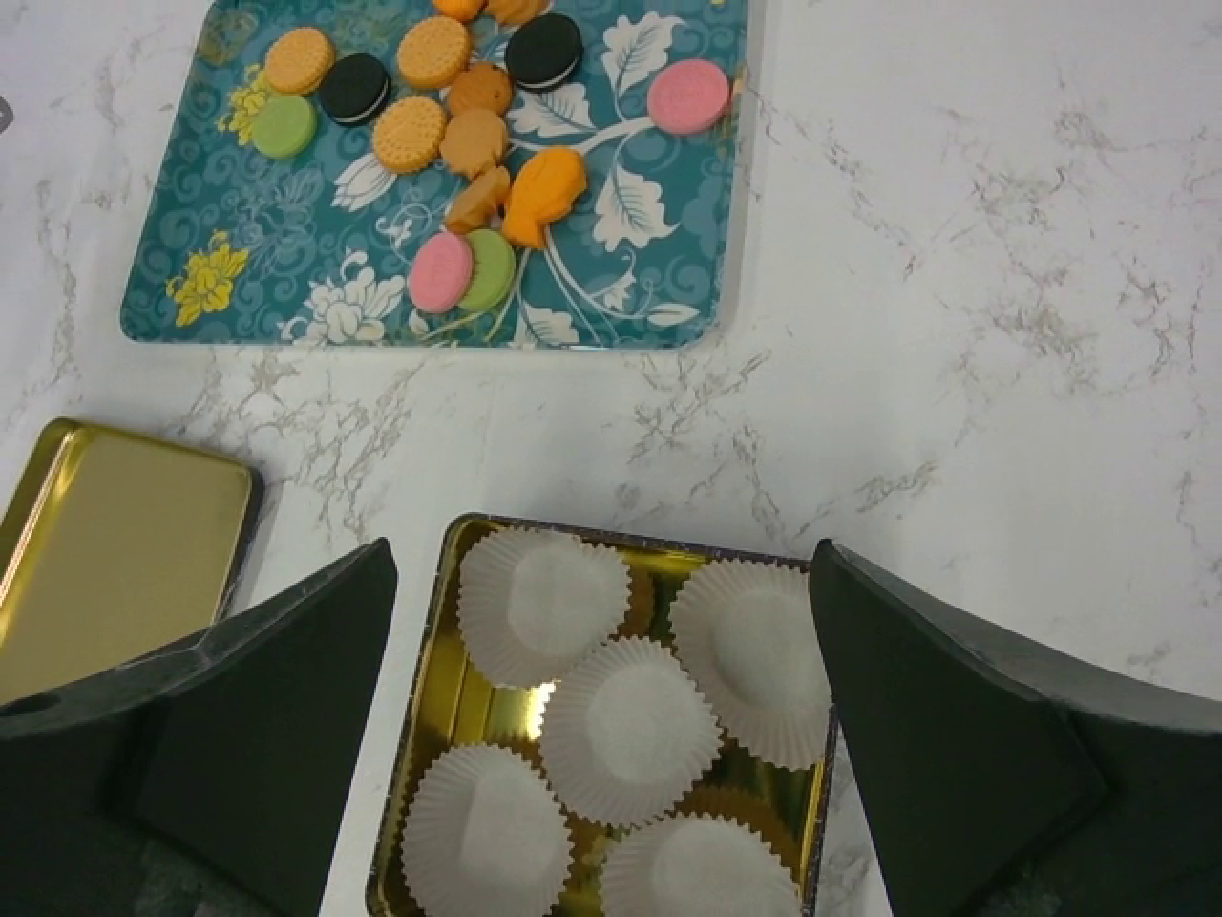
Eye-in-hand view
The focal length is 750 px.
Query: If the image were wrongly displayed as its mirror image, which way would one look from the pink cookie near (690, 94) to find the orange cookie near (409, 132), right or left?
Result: right
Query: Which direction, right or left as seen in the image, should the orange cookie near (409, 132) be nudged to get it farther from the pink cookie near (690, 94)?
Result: left
